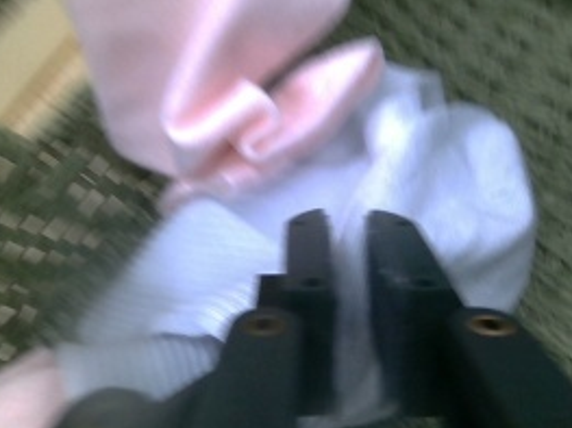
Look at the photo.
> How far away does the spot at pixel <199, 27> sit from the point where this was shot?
0.121m from the camera.
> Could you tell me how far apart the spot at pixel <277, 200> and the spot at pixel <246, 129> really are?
That's roughly 0.023m.
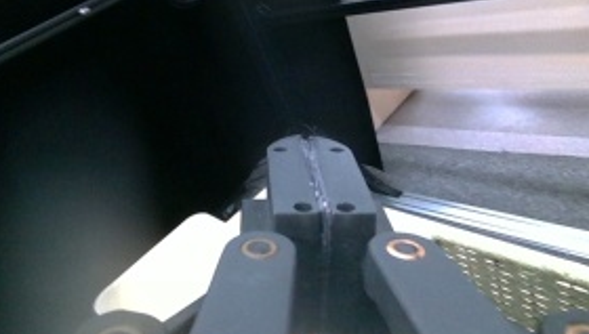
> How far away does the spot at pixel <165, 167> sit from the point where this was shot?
1.582m from the camera.
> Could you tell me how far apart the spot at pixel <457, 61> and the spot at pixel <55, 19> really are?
That's roughly 1.304m.
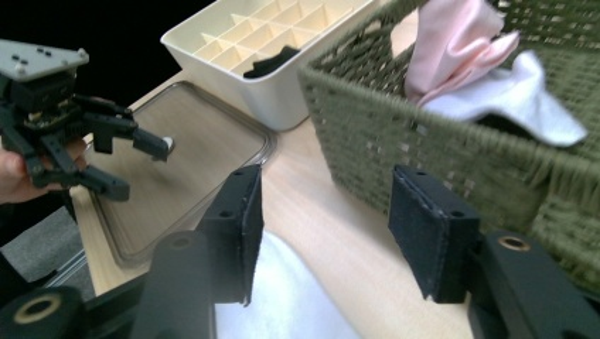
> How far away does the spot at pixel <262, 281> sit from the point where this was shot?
0.241m from the camera.
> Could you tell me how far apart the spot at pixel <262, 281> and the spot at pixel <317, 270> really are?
That's roughly 0.045m.
